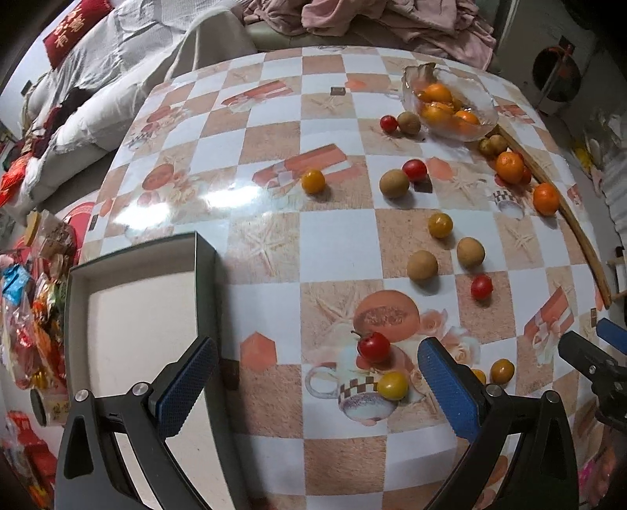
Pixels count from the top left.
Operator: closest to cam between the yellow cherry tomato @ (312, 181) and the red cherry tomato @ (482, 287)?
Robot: The red cherry tomato is in front.
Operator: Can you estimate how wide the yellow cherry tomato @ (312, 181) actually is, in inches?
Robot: Approximately 0.8 in.
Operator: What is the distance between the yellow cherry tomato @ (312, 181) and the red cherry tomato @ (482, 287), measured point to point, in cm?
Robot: Close to 17.0 cm.
